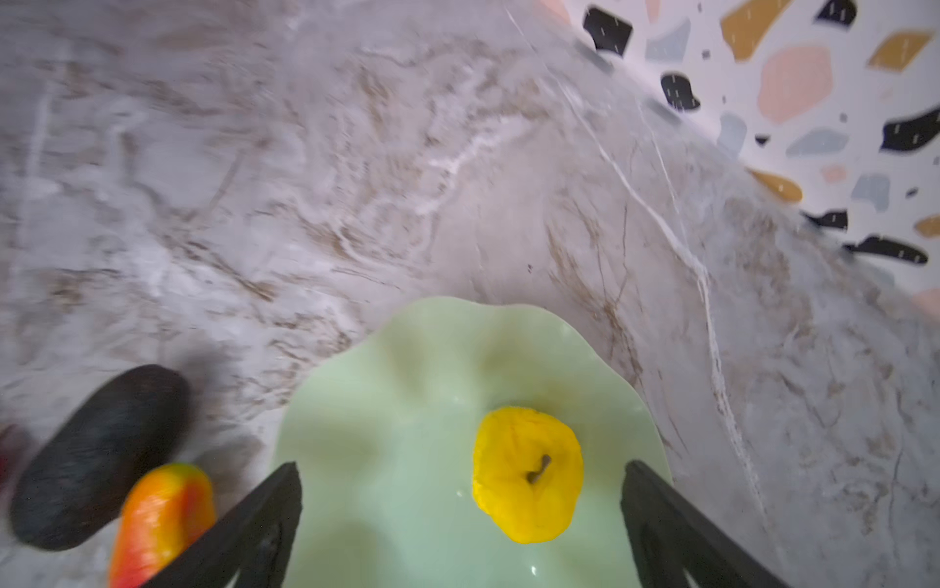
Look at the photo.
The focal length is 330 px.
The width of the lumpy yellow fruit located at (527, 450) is 5.8 cm.
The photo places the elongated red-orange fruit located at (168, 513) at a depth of 17.3 cm.
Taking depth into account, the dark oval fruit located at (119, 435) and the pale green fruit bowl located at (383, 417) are 14.0 cm apart.
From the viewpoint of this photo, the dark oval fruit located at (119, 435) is 17.8 cm away.
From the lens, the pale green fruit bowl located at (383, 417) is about 21.3 cm away.
